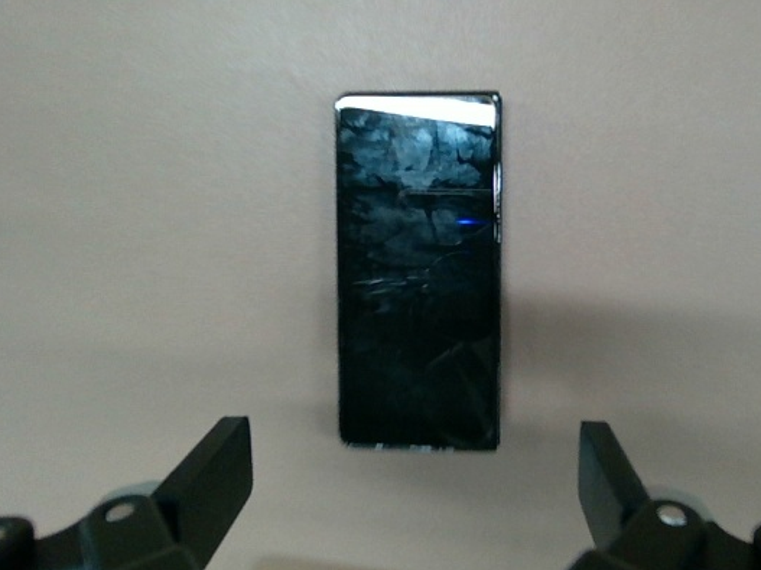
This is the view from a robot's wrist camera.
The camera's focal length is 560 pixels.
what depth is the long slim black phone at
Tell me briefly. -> About 24.0 cm.
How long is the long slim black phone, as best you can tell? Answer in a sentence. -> I make the long slim black phone about 15.7 cm.
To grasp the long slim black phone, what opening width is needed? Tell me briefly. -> Probably around 7.0 cm.
